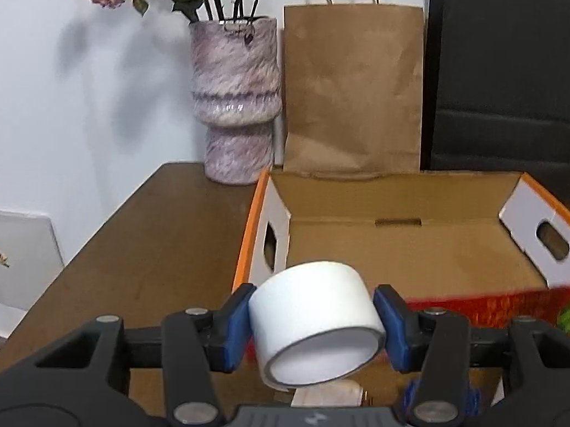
Prompt: Is the white tape roll narrow enough for gripper fingers that max out at 7 centimetres? Write 1 for yes and 0 for no.
Response: 1

Prompt: Which is true of the white tape roll compared with the brown paper bag at (352, 89): it is farther from the camera, or it is closer to the camera?
Response: closer

Prompt: right or left: to end up in the horizontal centre of the frame, which way does the open cardboard box at (406, 249) move?
Response: left

Prompt: one word, left or right: which side of the white tape roll is the open cardboard box at (406, 249) on in the picture?
Response: right

Prompt: If the robot picked up the white tape roll and set it down at the open cardboard box at (406, 249), would the object move farther from the camera or closer to the camera?
Response: farther

